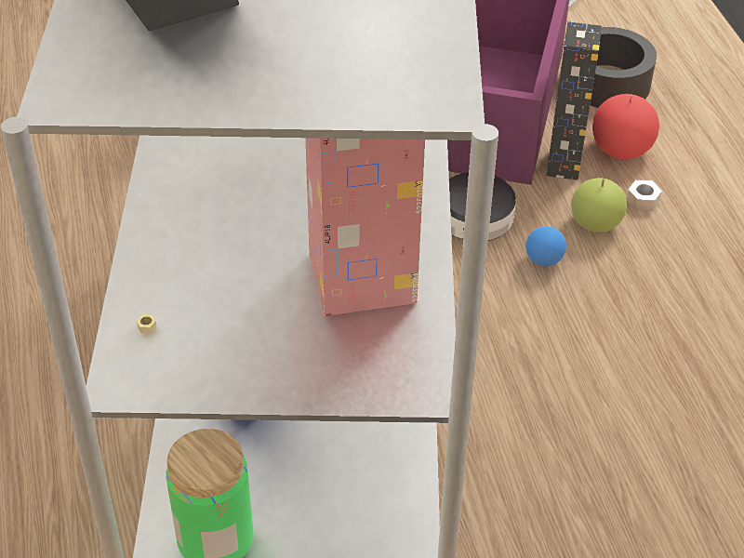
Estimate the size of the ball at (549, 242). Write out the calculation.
Physical span ≈ 4.2 cm
Opposite edges: (531, 260), (560, 232)
Span in pixels = √((560 − 531)² + (260 − 232)²) = 40 px
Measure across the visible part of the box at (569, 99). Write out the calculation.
Physical span ≈ 3.5 cm
Opposite edges: (557, 98), (589, 103)
Span in pixels = √((589 − 557)² + (103 − 98)²) = 32 px
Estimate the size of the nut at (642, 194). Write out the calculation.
Physical span ≈ 3.6 cm
Opposite edges: (627, 192), (659, 198)
Span in pixels = √((659 − 627)² + (198 − 192)²) = 33 px
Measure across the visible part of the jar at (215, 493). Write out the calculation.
Physical span ≈ 6.5 cm
Opposite edges: (169, 498), (249, 490)
Span in pixels = √((249 − 169)² + (498 − 490)²) = 80 px
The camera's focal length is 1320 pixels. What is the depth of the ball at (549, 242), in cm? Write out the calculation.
Distance = focal length × physical span / span in pixels = 1320 × 4.2 / 40 = 138.6 cm
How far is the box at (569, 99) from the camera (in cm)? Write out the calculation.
Distance = focal length × physical span / span in pixels = 1320 × 3.5 / 32 = 144.4 cm
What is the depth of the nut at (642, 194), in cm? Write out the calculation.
Distance = focal length × physical span / span in pixels = 1320 × 3.6 / 33 = 144.0 cm
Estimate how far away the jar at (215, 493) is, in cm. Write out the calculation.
Distance = focal length × physical span / span in pixels = 1320 × 6.5 / 80 = 107.2 cm
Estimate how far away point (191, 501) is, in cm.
107.3
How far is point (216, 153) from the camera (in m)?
1.137
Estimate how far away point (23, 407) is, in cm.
127.6
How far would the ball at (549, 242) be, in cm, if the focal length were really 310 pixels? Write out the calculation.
Distance = focal length × physical span / span in pixels = 310 × 4.2 / 40 = 32.5 cm
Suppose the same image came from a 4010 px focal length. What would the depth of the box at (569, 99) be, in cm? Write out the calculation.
Distance = focal length × physical span / span in pixels = 4010 × 3.5 / 32 = 438.6 cm
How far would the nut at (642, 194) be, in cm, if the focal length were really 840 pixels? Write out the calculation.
Distance = focal length × physical span / span in pixels = 840 × 3.6 / 33 = 91.6 cm
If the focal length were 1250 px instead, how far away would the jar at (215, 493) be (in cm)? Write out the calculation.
Distance = focal length × physical span / span in pixels = 1250 × 6.5 / 80 = 101.6 cm
